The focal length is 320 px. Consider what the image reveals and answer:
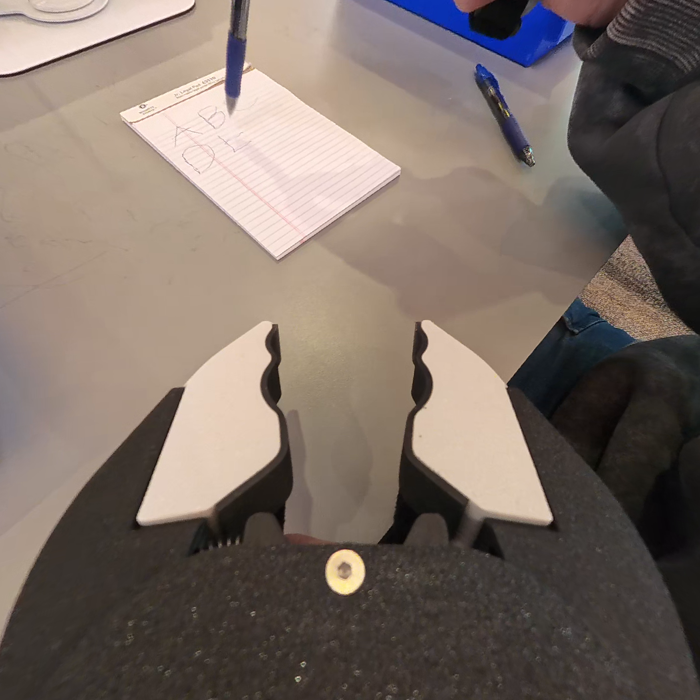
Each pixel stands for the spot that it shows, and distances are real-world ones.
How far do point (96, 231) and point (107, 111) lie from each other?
138 mm

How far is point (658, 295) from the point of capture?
1.081 m

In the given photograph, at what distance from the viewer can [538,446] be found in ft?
0.242

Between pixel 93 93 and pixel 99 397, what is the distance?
290 millimetres

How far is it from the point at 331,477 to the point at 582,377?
27.0cm

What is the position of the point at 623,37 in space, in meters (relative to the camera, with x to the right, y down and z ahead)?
(0.129, -0.147, 0.151)

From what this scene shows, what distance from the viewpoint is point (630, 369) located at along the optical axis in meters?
0.275

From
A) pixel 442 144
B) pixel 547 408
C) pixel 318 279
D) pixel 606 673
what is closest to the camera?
pixel 606 673

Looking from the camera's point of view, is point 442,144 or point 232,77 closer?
point 232,77

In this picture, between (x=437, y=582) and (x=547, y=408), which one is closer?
(x=437, y=582)

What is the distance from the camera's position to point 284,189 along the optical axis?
24.6 centimetres

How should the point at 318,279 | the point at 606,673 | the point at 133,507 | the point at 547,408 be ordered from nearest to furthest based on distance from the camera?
the point at 606,673
the point at 133,507
the point at 318,279
the point at 547,408

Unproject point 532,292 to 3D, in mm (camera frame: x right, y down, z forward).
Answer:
(123, -39, 217)

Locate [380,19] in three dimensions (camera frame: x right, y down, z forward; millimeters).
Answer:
(34, -369, 356)

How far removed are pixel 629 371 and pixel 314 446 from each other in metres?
0.278

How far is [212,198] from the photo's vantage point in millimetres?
239

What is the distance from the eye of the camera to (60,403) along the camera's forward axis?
17.8 centimetres

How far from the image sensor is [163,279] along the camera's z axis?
0.212m

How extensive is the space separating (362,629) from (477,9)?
0.277 metres

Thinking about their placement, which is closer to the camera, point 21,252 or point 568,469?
point 568,469

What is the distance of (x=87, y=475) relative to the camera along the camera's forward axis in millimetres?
164

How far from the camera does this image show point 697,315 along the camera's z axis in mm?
195

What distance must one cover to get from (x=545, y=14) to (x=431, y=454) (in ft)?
1.375
